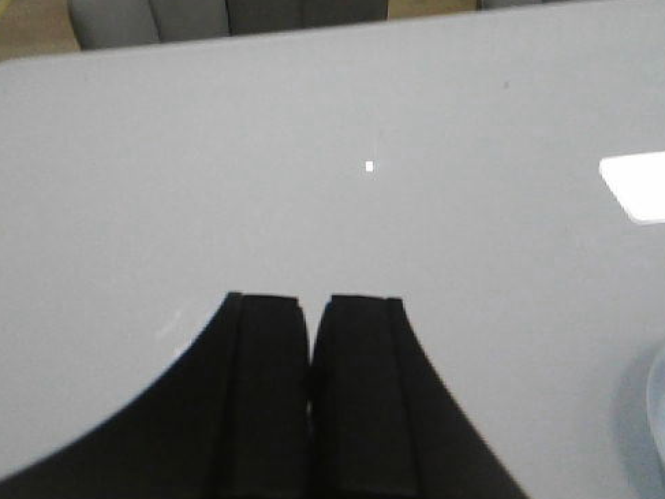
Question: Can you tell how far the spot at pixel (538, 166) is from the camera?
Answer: Approximately 627 mm.

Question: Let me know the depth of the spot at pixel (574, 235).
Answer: Approximately 556 mm.

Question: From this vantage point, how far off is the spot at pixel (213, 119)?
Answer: Approximately 716 mm.

